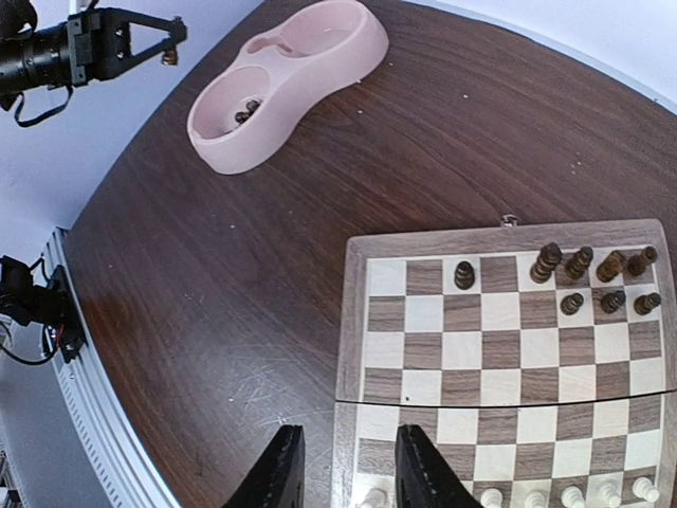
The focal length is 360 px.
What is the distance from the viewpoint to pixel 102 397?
40.3cm

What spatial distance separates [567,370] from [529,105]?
10.60 inches

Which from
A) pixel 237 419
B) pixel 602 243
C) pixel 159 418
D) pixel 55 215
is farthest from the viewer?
pixel 55 215

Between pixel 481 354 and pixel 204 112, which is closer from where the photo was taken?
pixel 481 354

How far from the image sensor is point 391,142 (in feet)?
1.215

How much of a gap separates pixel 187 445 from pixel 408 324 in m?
0.282

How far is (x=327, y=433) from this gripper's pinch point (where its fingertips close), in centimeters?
23.0

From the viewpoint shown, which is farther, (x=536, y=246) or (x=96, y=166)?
(x=96, y=166)

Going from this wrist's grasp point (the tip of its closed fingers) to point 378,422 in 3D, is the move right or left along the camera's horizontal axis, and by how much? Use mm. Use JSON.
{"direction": "right", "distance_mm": 25}

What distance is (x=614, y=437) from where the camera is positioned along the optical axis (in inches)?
7.51

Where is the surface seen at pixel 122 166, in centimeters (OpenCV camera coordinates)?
(-40.3, -15.3, 55.7)

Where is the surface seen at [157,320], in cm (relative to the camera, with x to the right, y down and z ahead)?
(-23.5, 8.7, 40.6)

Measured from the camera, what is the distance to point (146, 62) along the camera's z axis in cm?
54.0

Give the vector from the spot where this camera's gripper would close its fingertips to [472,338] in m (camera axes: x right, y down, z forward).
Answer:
(0.097, 0.012, 0.166)

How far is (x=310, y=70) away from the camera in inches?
15.41

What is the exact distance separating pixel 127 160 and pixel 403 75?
49.3cm

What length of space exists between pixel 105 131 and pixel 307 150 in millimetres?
456

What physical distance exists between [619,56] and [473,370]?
1.308 feet

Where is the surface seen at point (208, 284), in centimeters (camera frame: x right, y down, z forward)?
(-15.5, 3.8, 39.3)

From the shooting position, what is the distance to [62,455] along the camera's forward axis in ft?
1.305

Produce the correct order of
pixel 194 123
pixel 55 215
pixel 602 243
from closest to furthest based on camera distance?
pixel 602 243, pixel 194 123, pixel 55 215

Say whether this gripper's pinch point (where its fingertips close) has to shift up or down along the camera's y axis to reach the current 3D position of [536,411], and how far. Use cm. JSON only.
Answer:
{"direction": "down", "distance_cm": 6.4}

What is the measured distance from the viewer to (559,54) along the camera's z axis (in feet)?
1.099

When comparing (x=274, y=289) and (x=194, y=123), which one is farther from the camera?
(x=194, y=123)

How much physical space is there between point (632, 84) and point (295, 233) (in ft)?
1.434

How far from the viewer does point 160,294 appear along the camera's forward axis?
417 millimetres

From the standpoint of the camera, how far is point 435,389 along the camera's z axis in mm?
254
